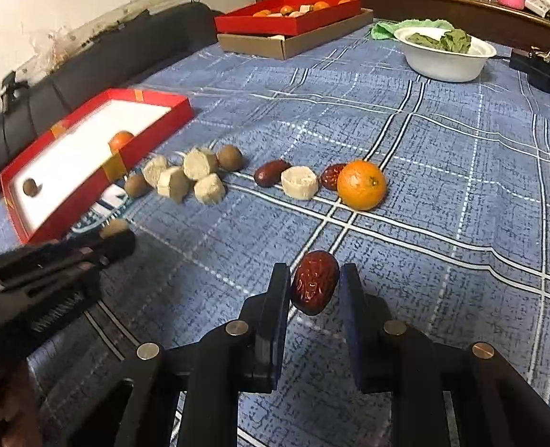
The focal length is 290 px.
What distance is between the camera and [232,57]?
0.493 meters

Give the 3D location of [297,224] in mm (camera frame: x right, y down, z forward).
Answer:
(15, 1, 198)

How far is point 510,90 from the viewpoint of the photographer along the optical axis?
0.271 metres

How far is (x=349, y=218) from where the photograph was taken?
19.2cm

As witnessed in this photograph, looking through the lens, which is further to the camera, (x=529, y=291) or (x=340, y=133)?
(x=340, y=133)

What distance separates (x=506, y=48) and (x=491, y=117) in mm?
370

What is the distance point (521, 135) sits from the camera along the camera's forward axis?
20.8cm

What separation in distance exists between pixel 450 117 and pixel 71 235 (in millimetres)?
405

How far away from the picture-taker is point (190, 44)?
113.2 centimetres

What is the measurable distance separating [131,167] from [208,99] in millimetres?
151

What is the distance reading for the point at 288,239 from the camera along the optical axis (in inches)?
7.51

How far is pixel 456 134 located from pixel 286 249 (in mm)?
197

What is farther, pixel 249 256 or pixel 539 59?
pixel 539 59

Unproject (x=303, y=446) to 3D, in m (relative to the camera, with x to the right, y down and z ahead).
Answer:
(0.009, 0.103, 0.105)

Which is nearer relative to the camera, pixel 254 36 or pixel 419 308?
pixel 419 308

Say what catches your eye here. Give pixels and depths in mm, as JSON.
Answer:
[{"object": "red date", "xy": [313, 282], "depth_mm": 111}]

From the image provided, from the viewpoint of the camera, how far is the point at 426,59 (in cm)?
28.7

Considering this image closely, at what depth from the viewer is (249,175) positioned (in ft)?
0.798
